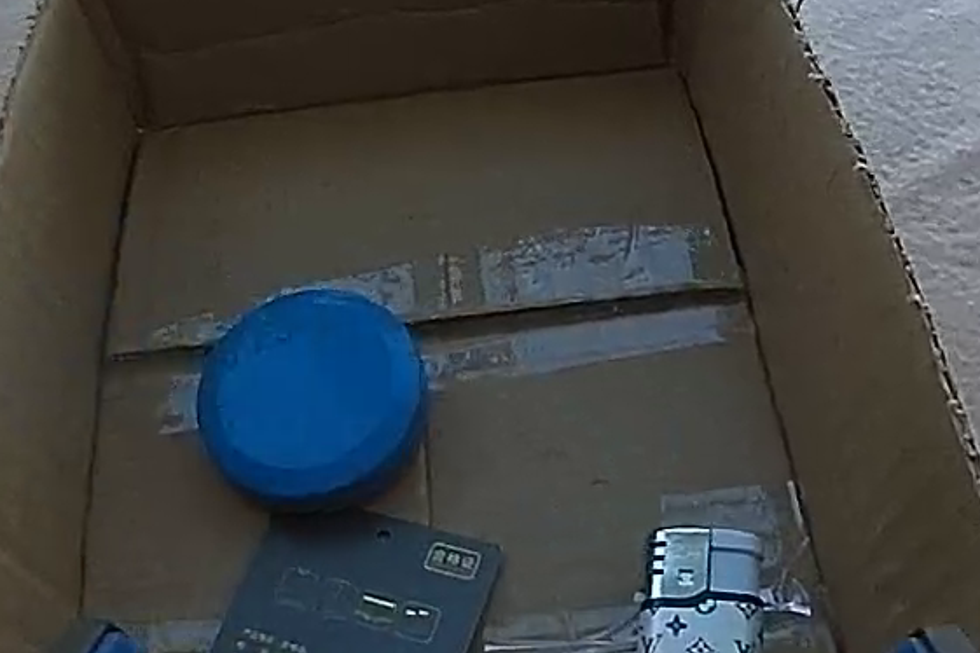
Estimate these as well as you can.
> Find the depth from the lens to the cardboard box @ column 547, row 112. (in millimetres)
It's 281 millimetres away.
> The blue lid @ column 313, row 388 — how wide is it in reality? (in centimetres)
I'd say 4.9 centimetres.
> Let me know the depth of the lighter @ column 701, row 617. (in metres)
Around 0.190 metres.
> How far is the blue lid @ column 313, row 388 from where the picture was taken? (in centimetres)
The camera is 22.5 centimetres from the blue lid @ column 313, row 388.
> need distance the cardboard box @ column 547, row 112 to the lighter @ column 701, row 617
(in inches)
It's about 5.7 inches.
